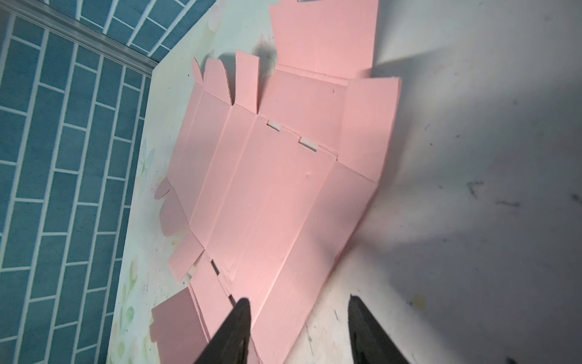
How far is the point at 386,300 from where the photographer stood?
108 millimetres

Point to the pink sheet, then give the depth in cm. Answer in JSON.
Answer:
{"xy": [267, 188], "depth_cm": 17.7}

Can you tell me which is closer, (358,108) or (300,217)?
(358,108)

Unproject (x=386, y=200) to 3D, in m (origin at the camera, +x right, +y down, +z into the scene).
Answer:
(0.050, 0.005, 0.114)

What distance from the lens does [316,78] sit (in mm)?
159

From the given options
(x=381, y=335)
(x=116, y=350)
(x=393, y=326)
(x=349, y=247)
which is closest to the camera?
(x=381, y=335)

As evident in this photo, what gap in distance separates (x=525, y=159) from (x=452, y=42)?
2.47 inches

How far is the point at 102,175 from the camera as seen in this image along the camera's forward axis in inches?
19.31

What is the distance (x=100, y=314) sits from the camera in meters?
0.50

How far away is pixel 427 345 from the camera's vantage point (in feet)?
0.31

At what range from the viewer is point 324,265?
0.13 m

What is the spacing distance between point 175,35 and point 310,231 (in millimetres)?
526

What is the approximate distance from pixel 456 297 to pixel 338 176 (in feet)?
0.26

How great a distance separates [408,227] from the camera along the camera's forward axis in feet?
0.35

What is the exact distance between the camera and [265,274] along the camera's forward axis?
0.541 ft

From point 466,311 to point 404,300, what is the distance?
25 mm

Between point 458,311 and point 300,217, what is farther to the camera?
point 300,217

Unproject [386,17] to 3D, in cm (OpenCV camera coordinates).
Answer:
(5.7, -10.2, 12.9)
